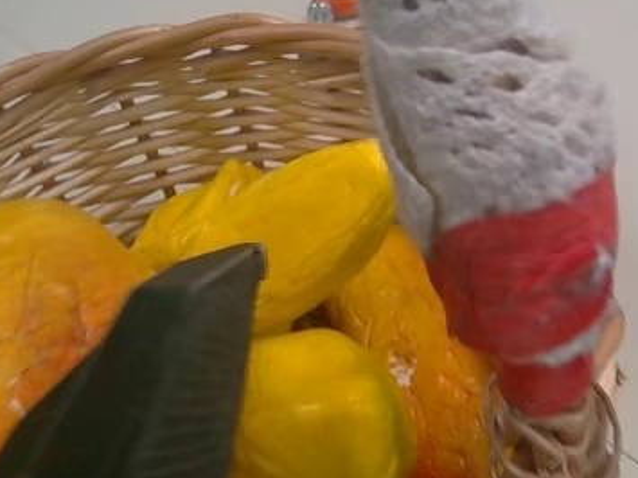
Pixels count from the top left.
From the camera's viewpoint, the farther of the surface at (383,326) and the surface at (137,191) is the surface at (137,191).
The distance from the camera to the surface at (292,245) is 169 millimetres.
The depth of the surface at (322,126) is 243 millimetres.
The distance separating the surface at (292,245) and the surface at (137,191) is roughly 89 millimetres.
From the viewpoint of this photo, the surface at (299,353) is 161 millimetres away.
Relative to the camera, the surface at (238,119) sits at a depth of 240 millimetres.
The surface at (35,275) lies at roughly 154 millimetres from the camera.
